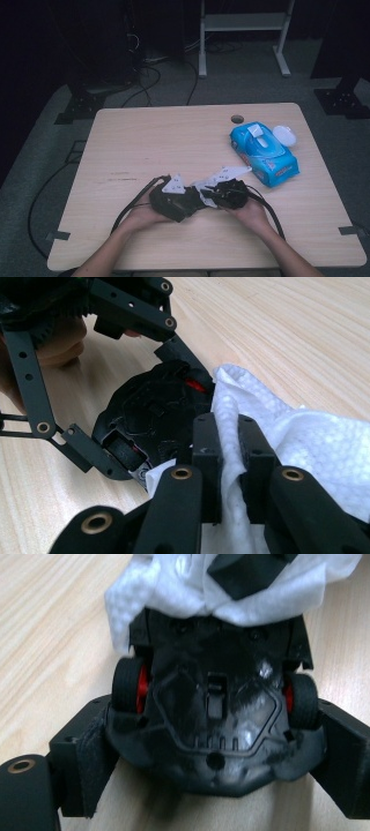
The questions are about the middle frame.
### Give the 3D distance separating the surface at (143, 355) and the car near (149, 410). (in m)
My estimate is 0.096 meters.

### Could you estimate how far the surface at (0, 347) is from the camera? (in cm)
It's roughly 13.0 centimeters from the lens.

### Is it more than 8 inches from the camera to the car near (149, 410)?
no

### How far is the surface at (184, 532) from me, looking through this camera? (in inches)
I'd say 2.0 inches.

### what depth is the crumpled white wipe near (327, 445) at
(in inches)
Maybe 5.1 inches.

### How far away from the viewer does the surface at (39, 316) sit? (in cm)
Maybe 12.2 centimeters.

